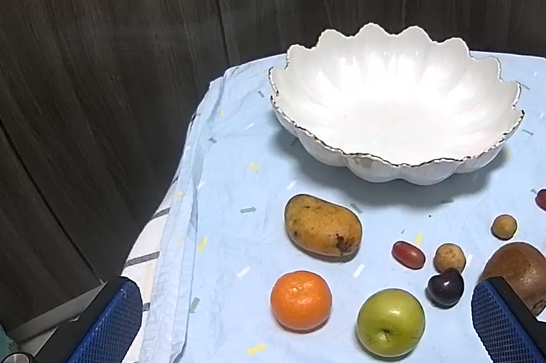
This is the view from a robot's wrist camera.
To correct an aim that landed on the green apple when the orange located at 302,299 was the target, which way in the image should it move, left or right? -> left
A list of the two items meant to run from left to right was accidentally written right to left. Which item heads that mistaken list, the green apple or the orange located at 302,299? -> the green apple
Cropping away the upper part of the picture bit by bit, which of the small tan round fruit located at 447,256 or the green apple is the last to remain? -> the green apple
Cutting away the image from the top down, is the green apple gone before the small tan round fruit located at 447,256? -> no
